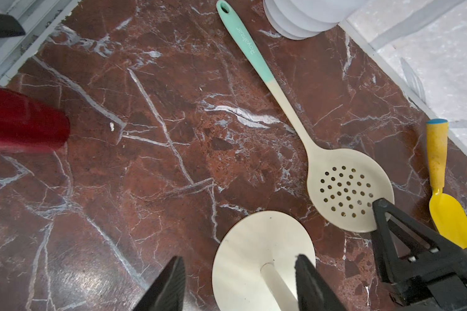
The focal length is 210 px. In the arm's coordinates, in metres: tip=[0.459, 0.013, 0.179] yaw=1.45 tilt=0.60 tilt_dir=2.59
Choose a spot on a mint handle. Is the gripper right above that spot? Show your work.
Mint handle: at (246, 42)
Spot straight below the gripper: (203, 202)
Error right in the image ~ 0.048 m
Error up in the image ~ 0.185 m
Image right, in the arm's axes = (cos(yaw), sin(yaw)) = (cos(1.45), sin(1.45)) = (0.121, 0.993)
Image up, in the arm's axes = (-sin(yaw), cos(yaw)) = (-0.993, 0.121)
Move = error right * image right + error up * image up = 0.048 * (0.121, 0.993) + 0.185 * (-0.993, 0.121) = (-0.178, 0.070) m
New position = tip + move = (0.459, 0.013) + (-0.178, 0.070) = (0.281, 0.083) m
Length of the move = sqrt((-0.178)**2 + 0.070**2) = 0.191 m
Lined up (within 0.02 m)? 0.191 >= 0.02, so no
